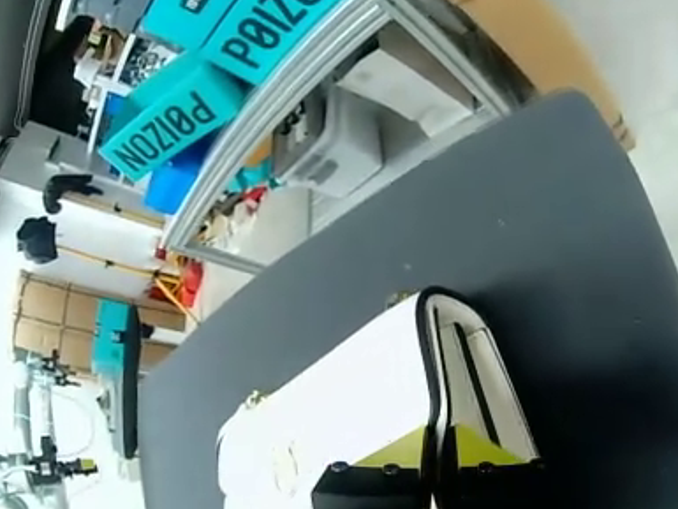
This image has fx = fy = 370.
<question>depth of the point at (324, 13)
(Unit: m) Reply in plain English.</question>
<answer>Close to 0.583 metres.</answer>
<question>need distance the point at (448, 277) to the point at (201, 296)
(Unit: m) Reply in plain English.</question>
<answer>About 3.247 metres apart.</answer>
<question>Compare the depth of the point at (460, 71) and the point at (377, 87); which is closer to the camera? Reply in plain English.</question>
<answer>The point at (460, 71) is closer.</answer>
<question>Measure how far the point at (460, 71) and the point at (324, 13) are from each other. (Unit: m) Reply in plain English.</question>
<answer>About 0.288 metres apart.</answer>
